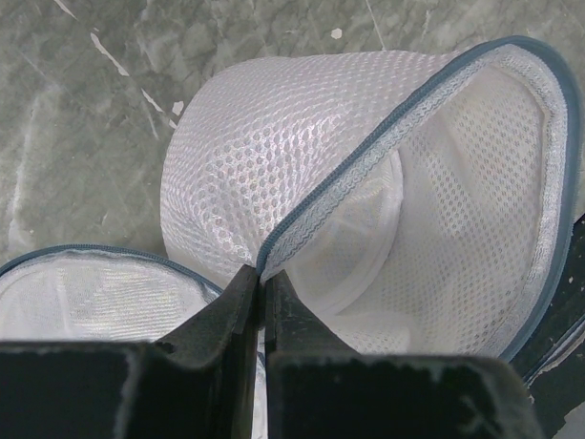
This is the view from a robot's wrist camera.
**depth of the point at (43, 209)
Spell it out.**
two hundred thirty-nine millimetres

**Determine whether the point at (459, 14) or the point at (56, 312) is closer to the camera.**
the point at (56, 312)

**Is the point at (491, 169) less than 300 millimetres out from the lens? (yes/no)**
yes

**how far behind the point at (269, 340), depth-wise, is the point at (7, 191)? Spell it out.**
one hundred fifty-two millimetres

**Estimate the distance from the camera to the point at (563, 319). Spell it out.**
three hundred twenty-one millimetres

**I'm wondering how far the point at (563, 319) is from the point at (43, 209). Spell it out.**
three hundred seventy-six millimetres

